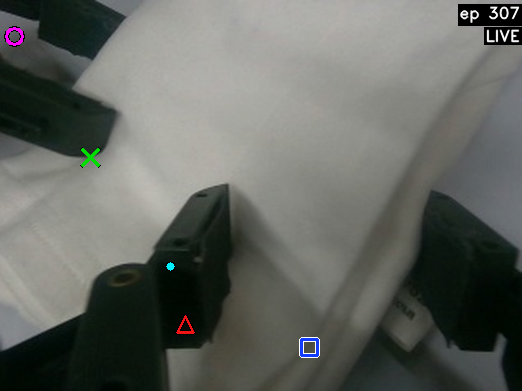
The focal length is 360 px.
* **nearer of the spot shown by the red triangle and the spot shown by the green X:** the spot shown by the red triangle
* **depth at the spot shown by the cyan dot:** 6.7 cm
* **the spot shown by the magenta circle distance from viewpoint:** 19.7 cm
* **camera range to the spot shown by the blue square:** 7.4 cm
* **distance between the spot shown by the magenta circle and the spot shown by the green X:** 12.4 cm
